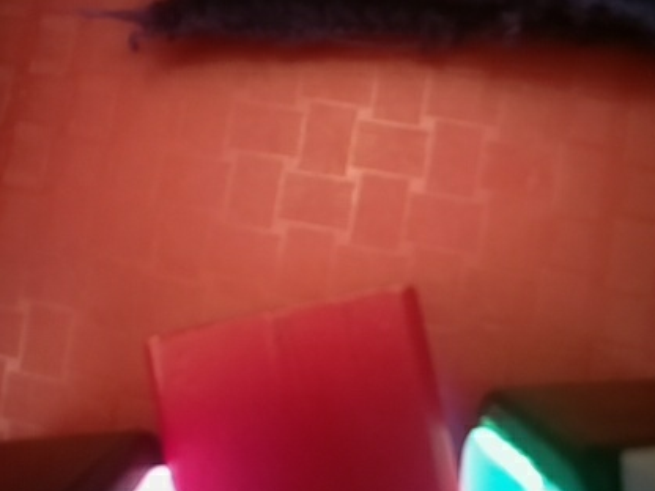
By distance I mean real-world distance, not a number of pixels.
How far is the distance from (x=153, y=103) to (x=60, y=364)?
0.038 metres

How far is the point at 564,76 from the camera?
0.228 feet

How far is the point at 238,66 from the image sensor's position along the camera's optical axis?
72 mm

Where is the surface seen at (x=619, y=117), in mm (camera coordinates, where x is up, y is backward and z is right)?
(17, -69, 39)

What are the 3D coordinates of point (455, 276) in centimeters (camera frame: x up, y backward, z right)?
(-0.4, -6.8, 1.7)

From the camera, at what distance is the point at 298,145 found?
0.231ft

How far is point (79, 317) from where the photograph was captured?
7.0cm

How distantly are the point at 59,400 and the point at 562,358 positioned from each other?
0.224ft

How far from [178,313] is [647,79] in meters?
0.071

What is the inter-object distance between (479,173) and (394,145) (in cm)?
1.2

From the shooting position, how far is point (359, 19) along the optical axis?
0.218 ft

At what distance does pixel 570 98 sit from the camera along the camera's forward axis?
0.228ft

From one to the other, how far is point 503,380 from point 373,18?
4.9 centimetres

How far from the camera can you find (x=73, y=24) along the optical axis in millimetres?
75

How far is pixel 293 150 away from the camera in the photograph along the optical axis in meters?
0.071

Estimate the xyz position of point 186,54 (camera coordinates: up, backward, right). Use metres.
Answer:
(0.027, -0.073, -0.020)

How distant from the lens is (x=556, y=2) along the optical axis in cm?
5.8

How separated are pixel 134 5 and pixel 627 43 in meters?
0.068
